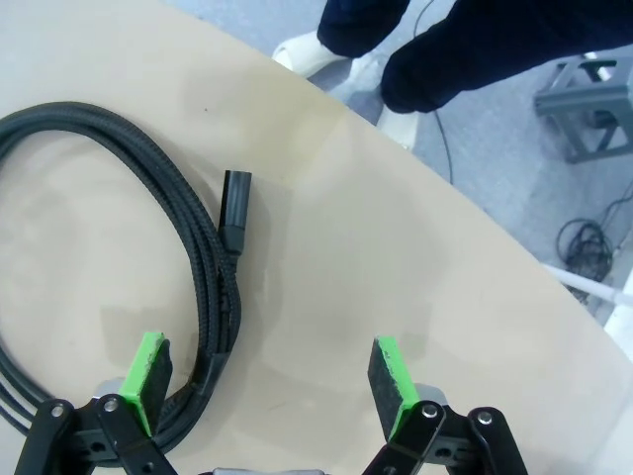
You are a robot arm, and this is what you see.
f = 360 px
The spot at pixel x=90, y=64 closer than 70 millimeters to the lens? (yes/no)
No.
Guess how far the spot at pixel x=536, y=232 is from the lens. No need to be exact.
In this image, the depth of the spot at pixel x=536, y=232 is roughly 1137 millimeters.
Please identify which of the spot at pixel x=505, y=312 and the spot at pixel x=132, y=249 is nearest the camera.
Between the spot at pixel x=132, y=249 and the spot at pixel x=505, y=312, the nearer to the camera turns out to be the spot at pixel x=132, y=249.
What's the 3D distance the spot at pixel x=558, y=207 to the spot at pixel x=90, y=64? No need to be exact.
In the real scene, the spot at pixel x=558, y=207 and the spot at pixel x=90, y=64 are separated by 1431 millimeters, point to point.
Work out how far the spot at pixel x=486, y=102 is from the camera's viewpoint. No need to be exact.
The distance from the camera to the spot at pixel x=486, y=102 is 1027 millimeters.
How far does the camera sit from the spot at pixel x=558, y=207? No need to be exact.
The spot at pixel x=558, y=207 sits 1139 millimeters from the camera.
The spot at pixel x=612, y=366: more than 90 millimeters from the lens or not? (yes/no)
Yes.
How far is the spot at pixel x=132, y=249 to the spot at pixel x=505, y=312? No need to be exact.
The spot at pixel x=132, y=249 and the spot at pixel x=505, y=312 sit about 186 millimeters from each other.
